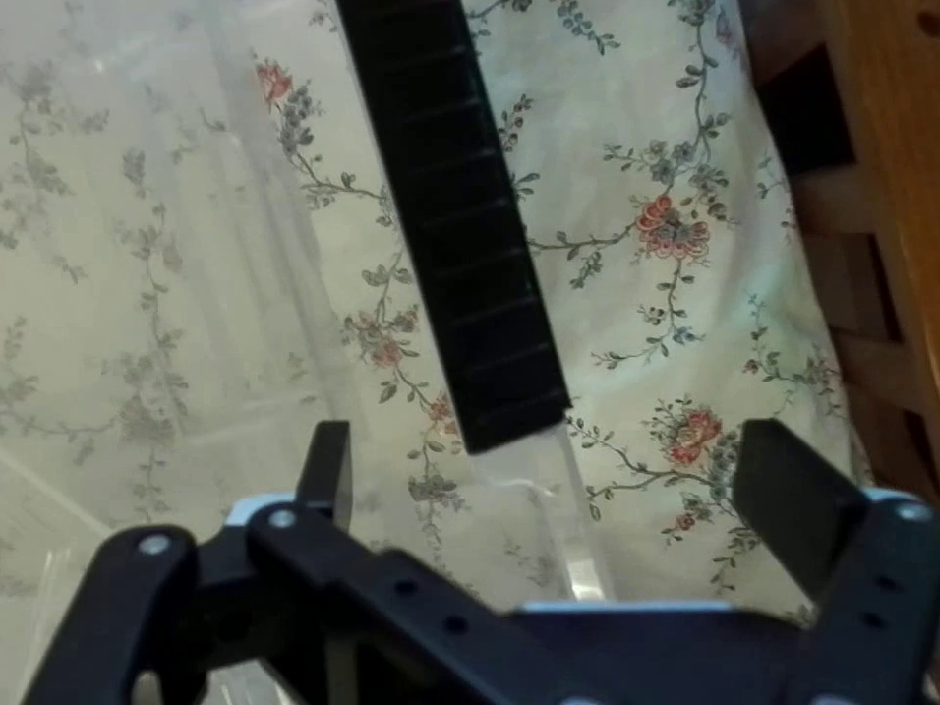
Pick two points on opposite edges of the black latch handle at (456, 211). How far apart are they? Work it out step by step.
True size ≈ 2.7 cm
Opposite edges: (402, 227), (515, 194)
Apparent size = √((515 - 402)² + (227 - 194)²) = 118 px
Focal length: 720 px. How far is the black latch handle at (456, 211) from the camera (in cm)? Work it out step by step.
Depth = focal length · true size / apparent size = 720 · 2.7 / 118 = 16.5 cm
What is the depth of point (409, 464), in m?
0.466
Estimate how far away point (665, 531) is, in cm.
42.6
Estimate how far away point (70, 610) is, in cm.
9.3
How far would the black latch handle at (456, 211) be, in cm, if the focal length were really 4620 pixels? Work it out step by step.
Depth = focal length · true size / apparent size = 4620 · 2.7 / 118 = 105.7 cm
